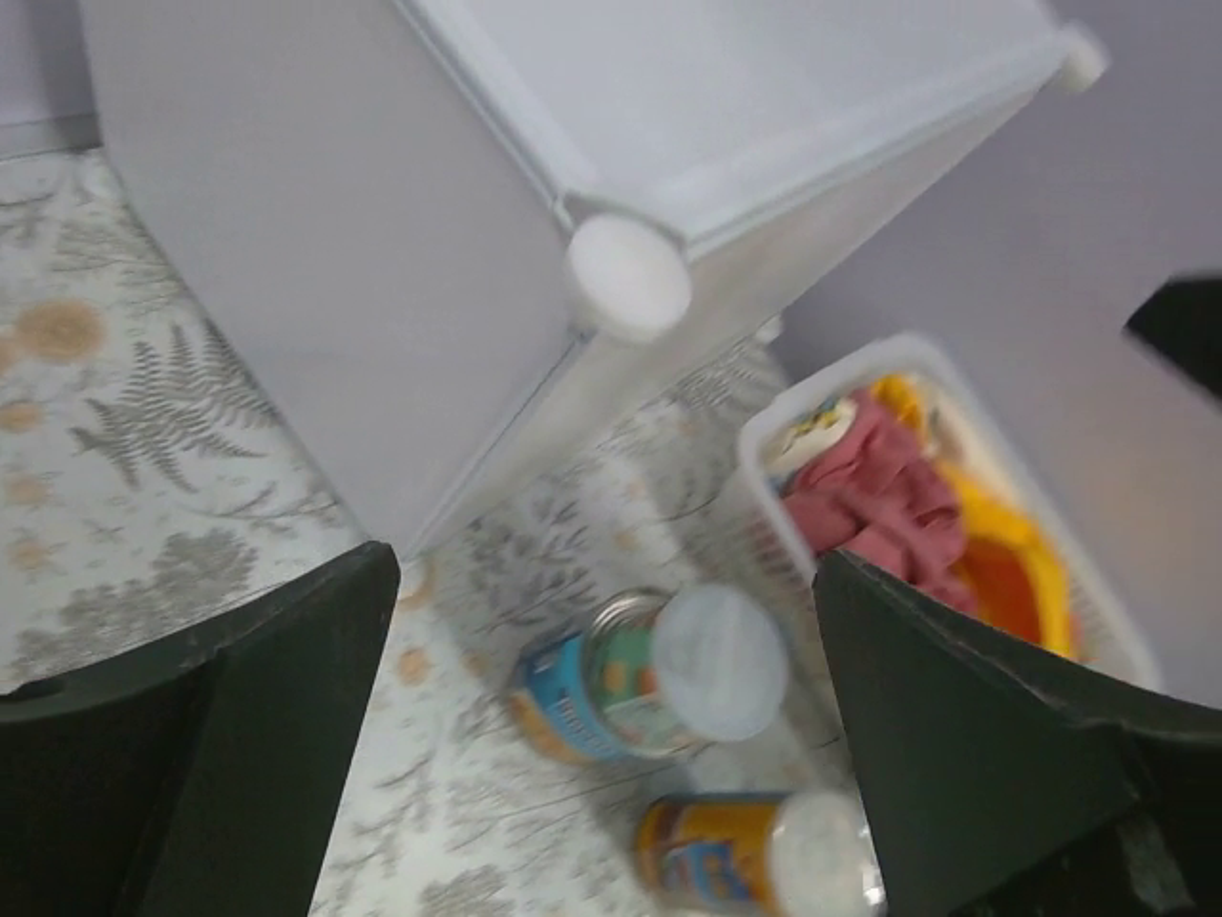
- Planning a pinch grasp: is the round knob at (631,277) narrower than the 0.01 m finger gap?
= no
